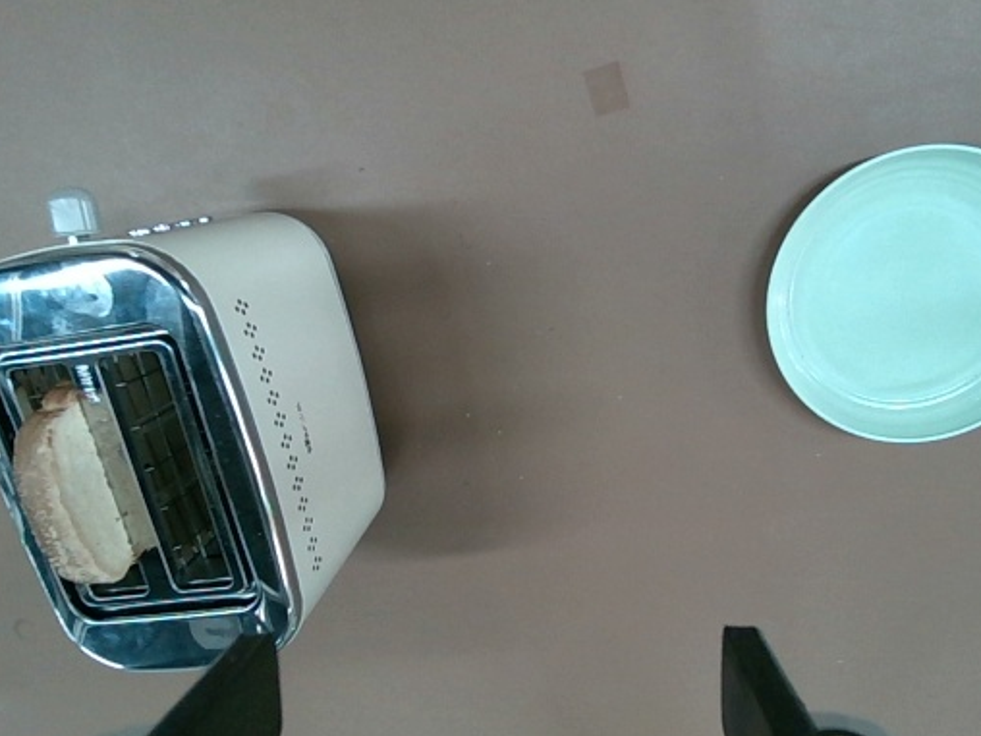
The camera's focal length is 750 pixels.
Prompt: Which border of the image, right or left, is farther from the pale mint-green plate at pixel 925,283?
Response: left

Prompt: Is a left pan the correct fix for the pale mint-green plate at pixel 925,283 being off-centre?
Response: no

